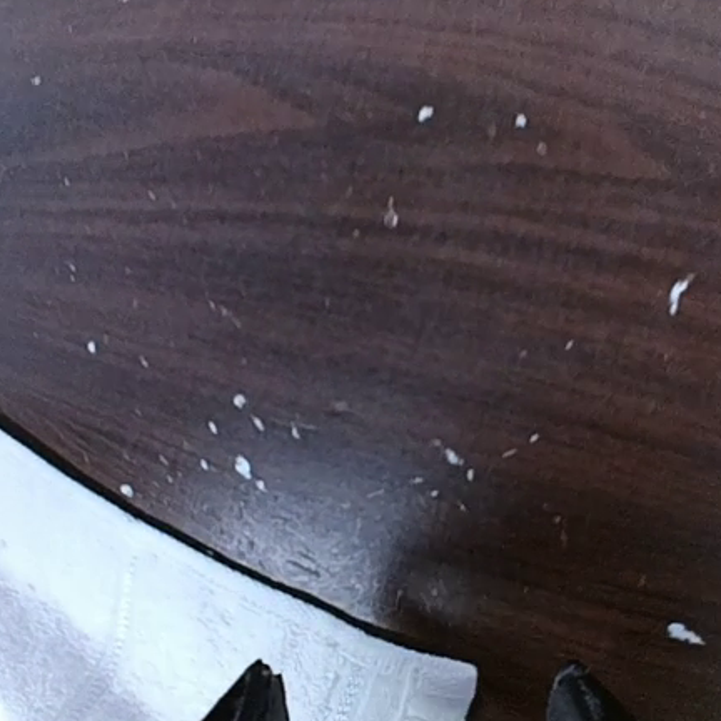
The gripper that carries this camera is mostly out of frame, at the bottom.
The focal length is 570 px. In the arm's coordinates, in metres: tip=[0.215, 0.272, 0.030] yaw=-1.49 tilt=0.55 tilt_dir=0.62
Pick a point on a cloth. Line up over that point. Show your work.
Cloth: pixel (60, 638)
Spot straight below the gripper: (445, 647)
Gap right in the image ~ -0.122 m
Gap up in the image ~ -0.019 m
Image right, in the arm's axes = (cos(yaw), sin(yaw)) = (cos(-1.49), sin(-1.49)) = (0.081, -0.997)
Image up, in the arm's axes = (-sin(yaw), cos(yaw)) = (0.997, 0.081)
Move = gap right * image right + gap up * image up = -0.122 * (0.081, -0.997) + (-0.019) * (0.997, 0.081) = (-0.029, 0.120) m
Goal = tip + move = (0.215, 0.272) + (-0.029, 0.120) = (0.186, 0.392) m
Distance to move = sqrt((-0.029)**2 + 0.120**2) = 0.123 m
Lined up before the move (within 0.02 m)? 0.123 >= 0.02, so no
